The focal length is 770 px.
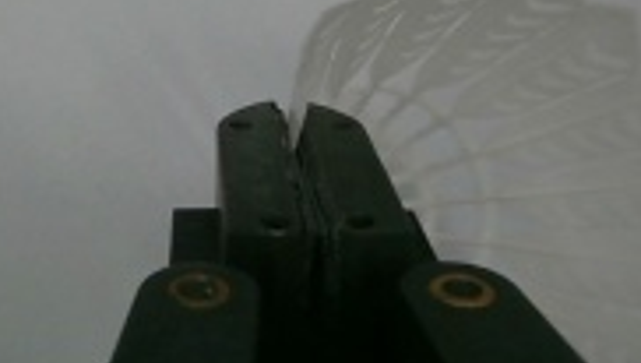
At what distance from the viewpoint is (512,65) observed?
182mm

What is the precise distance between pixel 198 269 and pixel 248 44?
0.101 m

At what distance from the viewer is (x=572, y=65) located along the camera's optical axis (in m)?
0.184

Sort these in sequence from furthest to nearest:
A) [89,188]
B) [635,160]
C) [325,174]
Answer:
1. [635,160]
2. [89,188]
3. [325,174]

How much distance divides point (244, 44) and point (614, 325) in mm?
100

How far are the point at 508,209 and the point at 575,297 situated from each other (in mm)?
23

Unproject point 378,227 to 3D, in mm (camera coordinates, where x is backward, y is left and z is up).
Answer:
(-86, -6, -5)

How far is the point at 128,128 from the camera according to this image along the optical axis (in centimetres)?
16.5

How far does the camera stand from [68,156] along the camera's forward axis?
0.531 ft

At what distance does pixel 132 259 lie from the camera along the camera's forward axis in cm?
16.0

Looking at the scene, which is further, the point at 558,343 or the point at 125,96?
the point at 125,96

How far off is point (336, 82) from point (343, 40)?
10 mm

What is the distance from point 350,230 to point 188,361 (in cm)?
2.6

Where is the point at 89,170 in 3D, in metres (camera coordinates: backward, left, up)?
(-0.162, 0.050, 0.002)

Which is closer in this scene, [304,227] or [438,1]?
[304,227]

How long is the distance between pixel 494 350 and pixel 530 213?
112mm

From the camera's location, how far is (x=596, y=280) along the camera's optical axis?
17.7cm

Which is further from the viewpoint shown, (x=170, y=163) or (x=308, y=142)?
(x=170, y=163)

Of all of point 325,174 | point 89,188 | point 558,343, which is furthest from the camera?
point 89,188

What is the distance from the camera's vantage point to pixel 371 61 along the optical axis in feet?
0.578

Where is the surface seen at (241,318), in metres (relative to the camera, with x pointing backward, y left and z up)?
(-0.072, 0.008, -0.013)

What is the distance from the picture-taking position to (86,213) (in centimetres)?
16.0

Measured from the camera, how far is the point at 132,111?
6.52 inches
